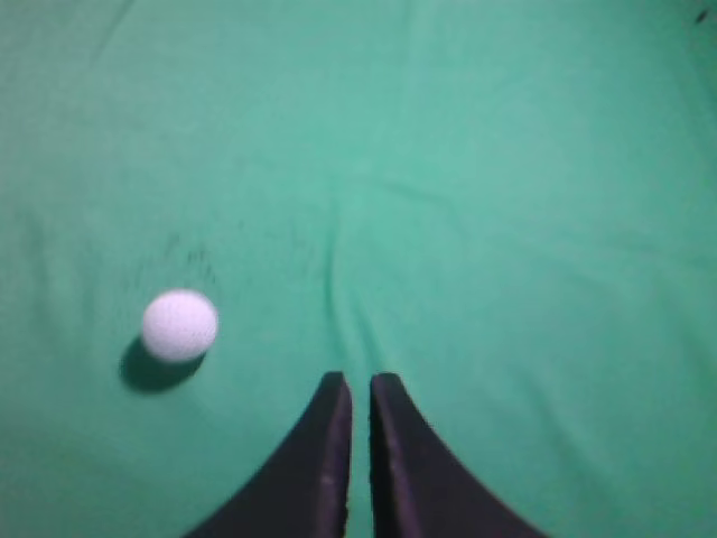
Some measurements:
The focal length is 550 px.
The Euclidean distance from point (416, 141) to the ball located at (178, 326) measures 8.3 inches.
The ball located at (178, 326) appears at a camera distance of 11.2 inches.
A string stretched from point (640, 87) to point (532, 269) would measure 7.8 inches.
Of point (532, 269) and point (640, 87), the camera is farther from point (640, 87).
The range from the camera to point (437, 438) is 3.5 inches.
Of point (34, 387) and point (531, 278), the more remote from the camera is point (531, 278).
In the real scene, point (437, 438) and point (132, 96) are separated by 14.7 inches, point to point.
